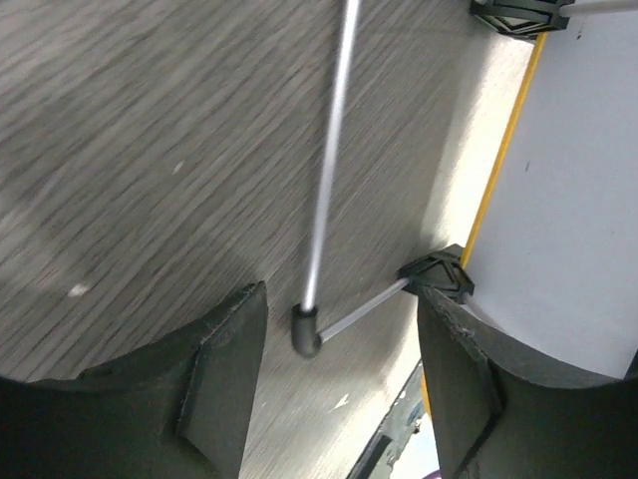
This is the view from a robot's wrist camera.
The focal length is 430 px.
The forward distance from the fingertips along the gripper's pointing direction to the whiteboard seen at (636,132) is 5.9 cm.
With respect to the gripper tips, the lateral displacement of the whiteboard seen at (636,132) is 11.7 cm to the right.
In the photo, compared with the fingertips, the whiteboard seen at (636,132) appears higher.
